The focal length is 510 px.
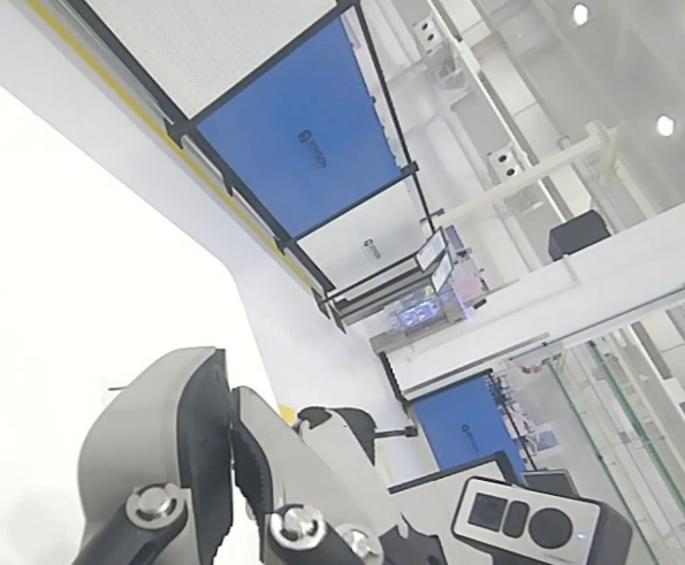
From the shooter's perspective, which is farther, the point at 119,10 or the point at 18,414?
the point at 119,10

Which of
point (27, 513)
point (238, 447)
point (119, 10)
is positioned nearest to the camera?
point (238, 447)

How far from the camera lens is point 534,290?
3381mm

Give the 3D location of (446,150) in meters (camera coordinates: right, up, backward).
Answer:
(0.703, 0.959, -4.442)

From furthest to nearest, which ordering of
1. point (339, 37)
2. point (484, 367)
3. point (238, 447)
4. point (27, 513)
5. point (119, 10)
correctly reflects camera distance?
point (484, 367), point (339, 37), point (119, 10), point (27, 513), point (238, 447)

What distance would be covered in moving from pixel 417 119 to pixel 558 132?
1012 mm

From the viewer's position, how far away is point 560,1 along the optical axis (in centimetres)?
451.3

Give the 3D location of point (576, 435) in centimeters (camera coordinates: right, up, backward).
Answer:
(163.0, -117.2, -416.9)

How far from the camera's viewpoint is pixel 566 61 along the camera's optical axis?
4655 millimetres

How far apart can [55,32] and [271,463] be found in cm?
201.2

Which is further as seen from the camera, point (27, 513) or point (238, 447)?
point (27, 513)

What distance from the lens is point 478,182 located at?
4.361m

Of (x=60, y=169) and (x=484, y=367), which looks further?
(x=484, y=367)

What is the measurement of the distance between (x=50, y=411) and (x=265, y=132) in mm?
2161

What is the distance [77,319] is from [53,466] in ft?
0.401

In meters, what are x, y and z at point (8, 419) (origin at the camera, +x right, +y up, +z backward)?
(-0.193, -0.079, -0.253)

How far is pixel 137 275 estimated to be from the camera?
47.3 cm

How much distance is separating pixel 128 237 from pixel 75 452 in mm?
249

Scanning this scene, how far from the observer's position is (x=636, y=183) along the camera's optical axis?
4.301 meters

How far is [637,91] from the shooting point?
4205 mm

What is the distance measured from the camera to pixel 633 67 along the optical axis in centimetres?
415.2

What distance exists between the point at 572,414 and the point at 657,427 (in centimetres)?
57.0

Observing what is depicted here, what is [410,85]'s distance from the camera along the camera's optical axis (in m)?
4.546
